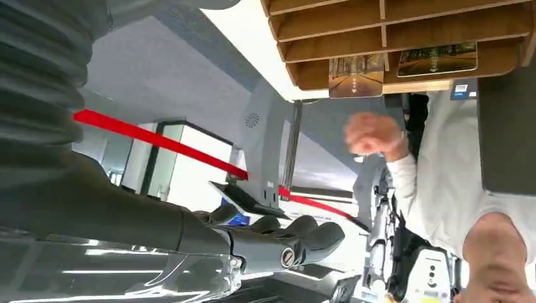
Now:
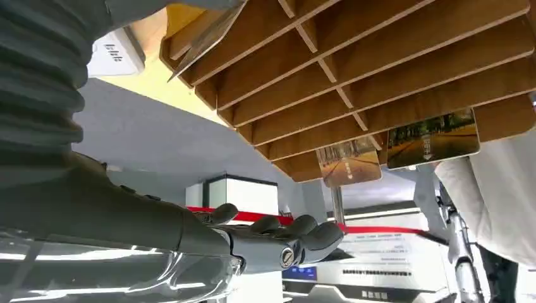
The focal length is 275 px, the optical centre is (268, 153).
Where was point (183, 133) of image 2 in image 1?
[152, 63]
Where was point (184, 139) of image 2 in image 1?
[152, 70]
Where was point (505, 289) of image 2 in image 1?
[403, 270]
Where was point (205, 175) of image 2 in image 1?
[163, 116]
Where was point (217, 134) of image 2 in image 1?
[189, 74]
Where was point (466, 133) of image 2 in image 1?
[468, 57]
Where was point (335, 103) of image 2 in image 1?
[370, 11]
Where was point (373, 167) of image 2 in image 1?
[377, 85]
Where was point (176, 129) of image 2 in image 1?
[146, 56]
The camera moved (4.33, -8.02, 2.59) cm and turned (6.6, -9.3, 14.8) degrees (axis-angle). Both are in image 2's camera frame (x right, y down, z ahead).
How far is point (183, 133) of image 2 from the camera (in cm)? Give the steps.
In image 1: (152, 63)
Lens distortion: small
Without the rotation = (152, 63) rotated by (-6.6, 9.3, -14.8) degrees = (190, 125)
Shift in y = 125 - 133 = -8 px, too small to triangulate
Depth ~ 232.6 cm
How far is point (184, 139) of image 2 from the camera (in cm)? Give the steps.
In image 1: (152, 70)
Lens distortion: small
Without the rotation = (152, 70) rotated by (-6.6, 9.3, -14.8) degrees = (191, 131)
Shift in y = 131 - 139 = -8 px, too small to triangulate
Depth ~ 244.2 cm
